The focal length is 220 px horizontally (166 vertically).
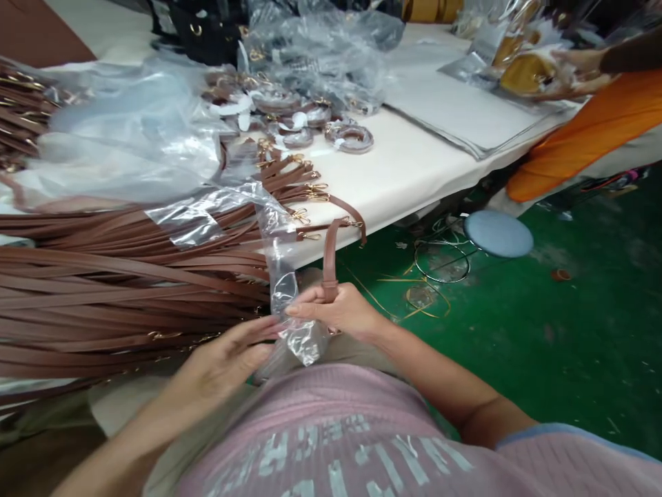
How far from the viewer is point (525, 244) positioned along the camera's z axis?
0.763m

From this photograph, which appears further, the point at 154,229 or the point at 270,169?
the point at 270,169

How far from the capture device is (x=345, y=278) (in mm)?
1118

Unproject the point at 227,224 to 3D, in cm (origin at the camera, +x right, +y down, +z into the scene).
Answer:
(-13.8, -4.4, 31.4)

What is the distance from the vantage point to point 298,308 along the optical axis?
0.257m

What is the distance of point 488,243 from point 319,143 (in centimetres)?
73.3

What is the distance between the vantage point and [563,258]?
1.357 meters

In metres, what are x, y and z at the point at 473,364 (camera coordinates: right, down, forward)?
(0.680, 0.729, 0.950)

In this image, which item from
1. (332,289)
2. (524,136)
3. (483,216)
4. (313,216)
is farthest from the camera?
(483,216)

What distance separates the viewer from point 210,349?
23.1 cm

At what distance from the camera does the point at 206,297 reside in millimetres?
342

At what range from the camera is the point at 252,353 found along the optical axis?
21.3 cm

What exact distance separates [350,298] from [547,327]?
149.7 centimetres

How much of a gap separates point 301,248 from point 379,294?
2.701ft

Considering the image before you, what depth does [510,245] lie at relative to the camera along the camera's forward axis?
29.61 inches

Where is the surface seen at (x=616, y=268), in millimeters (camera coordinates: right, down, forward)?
(2239, 212, 1413)

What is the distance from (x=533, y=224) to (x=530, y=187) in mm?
950

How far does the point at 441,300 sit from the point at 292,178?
1.080 metres

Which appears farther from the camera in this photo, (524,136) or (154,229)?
(524,136)

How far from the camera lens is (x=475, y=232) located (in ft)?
2.486

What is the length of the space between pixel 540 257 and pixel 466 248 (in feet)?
1.975

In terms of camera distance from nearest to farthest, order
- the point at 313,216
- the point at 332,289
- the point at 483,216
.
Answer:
the point at 332,289 → the point at 313,216 → the point at 483,216
